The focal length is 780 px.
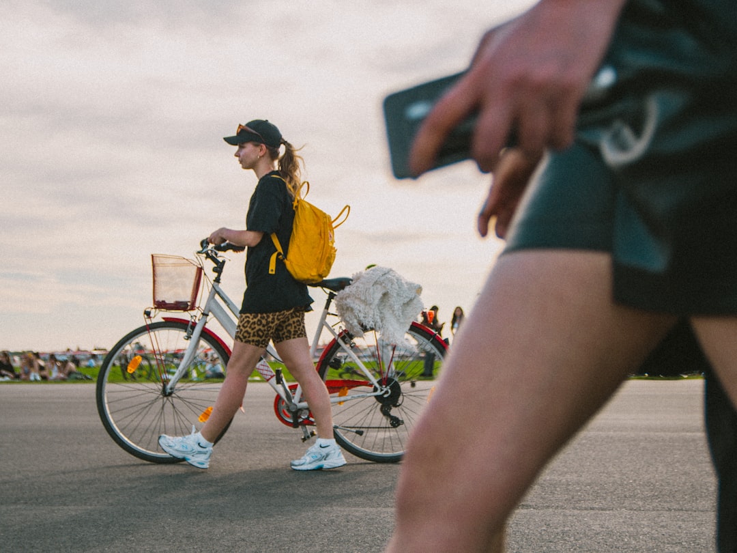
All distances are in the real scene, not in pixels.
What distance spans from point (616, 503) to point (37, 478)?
10.6 ft

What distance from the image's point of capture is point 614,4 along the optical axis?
0.82 metres

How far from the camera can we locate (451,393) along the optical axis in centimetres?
92

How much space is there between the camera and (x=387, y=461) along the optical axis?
5.15 meters

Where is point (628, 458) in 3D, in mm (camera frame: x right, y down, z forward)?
(1698, 1186, 5074)

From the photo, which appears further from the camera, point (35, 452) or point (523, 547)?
point (35, 452)

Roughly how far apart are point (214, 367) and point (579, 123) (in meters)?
4.85

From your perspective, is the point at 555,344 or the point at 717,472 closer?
the point at 555,344

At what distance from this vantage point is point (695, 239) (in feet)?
2.87

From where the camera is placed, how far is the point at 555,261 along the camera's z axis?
2.95ft

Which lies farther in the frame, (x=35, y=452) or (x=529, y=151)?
(x=35, y=452)

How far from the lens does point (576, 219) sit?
0.90 m

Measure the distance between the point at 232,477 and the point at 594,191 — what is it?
12.9ft

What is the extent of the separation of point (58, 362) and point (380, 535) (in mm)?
30143

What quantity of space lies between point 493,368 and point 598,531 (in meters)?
2.64

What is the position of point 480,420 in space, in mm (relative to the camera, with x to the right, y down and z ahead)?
(130, 167, 903)

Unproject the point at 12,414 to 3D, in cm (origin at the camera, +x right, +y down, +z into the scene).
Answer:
(-395, 153, 863)

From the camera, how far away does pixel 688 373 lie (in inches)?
45.4

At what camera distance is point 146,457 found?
5.06 m

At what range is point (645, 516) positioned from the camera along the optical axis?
3471 mm

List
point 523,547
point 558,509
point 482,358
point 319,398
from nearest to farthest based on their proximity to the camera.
point 482,358 → point 523,547 → point 558,509 → point 319,398

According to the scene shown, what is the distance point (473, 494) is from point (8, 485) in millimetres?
4165

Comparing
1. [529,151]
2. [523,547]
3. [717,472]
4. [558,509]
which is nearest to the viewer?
[529,151]
